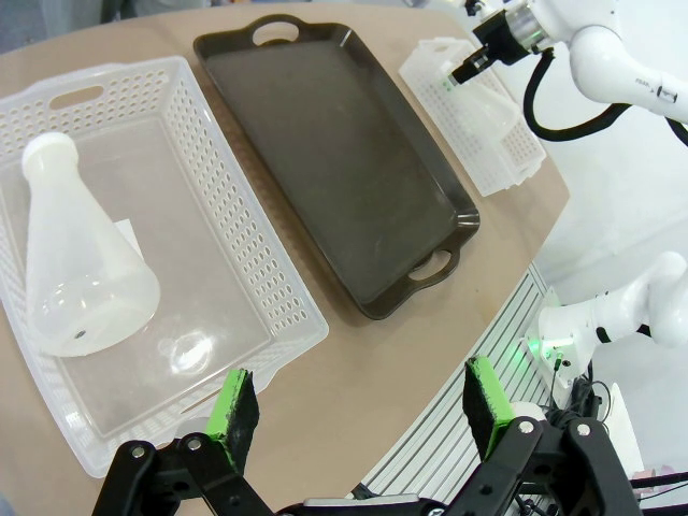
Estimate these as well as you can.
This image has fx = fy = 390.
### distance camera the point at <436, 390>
45.2 cm

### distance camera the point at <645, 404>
133.5 cm

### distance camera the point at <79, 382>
25.0 cm

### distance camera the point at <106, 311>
21.7 cm

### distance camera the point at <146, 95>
31.5 cm

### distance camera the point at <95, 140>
30.8 cm

